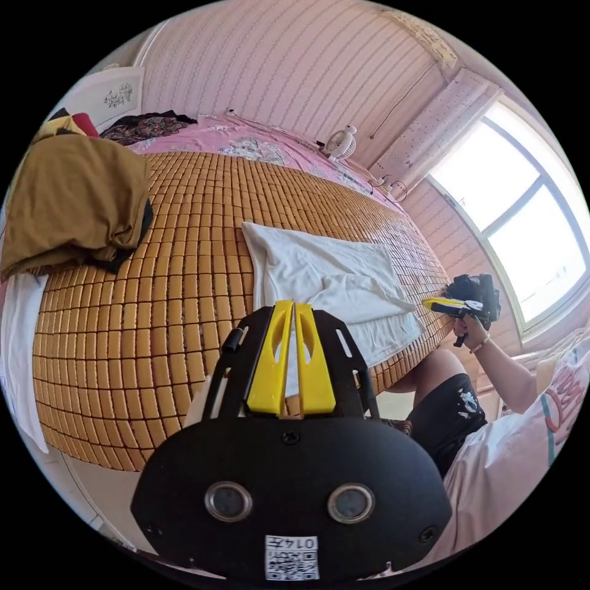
Pixel [413, 316] sits 44.9 cm from the camera.
From where the picture was taken, pixel [356, 163] is about 129.6 cm away.
Pixel [363, 268] has a depth from the camera of 44.0 cm.
The camera is separated from pixel [256, 212] by 37.0 cm.
In this image, the depth of pixel [257, 246] is roughly 31.0 cm.
